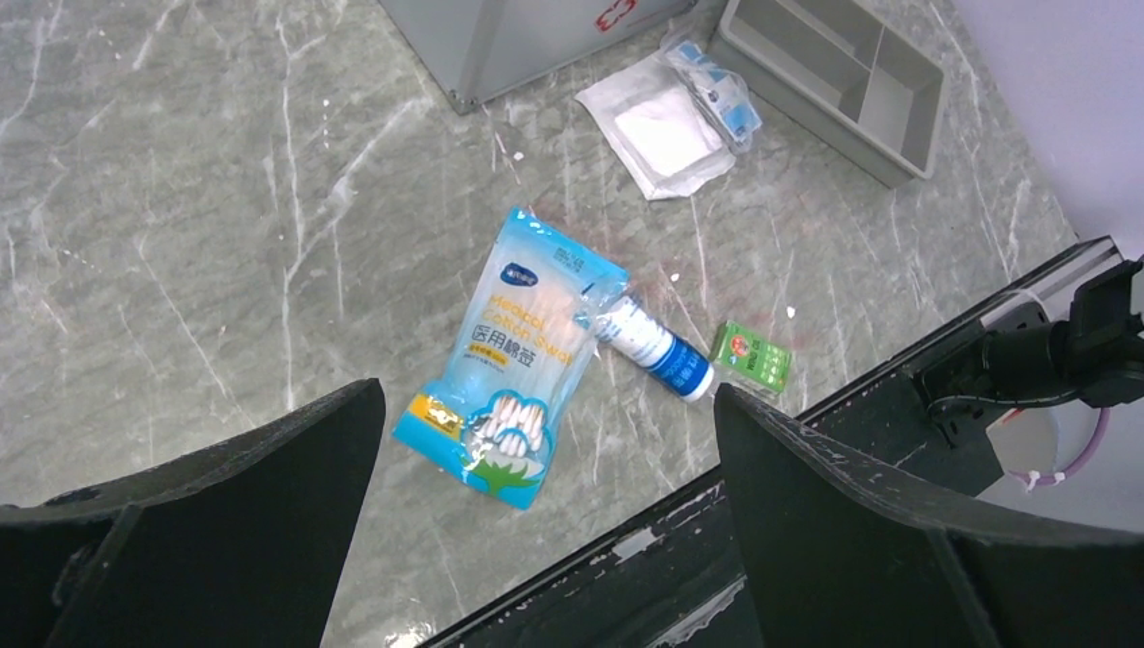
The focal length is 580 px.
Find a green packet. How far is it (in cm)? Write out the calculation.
Pixel: (756, 358)
Endpoints: (716, 338), (787, 375)
Size in pixels = sqrt((787 - 716)**2 + (375 - 338)**2) = 80 px
Real size ~ 5.9 cm
Distance = focal length * real size / size in pixels = 580 * 5.9 / 80 = 42.8 cm
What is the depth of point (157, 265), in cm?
31.4
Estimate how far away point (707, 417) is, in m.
0.414
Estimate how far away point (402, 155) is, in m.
0.378
